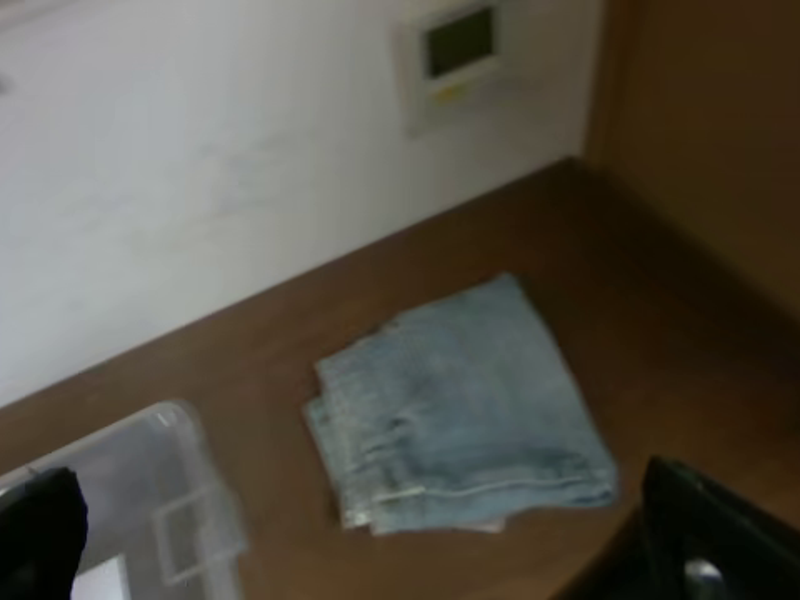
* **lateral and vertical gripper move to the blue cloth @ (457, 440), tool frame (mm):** 100 to the right, then 239 down
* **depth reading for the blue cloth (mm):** 473
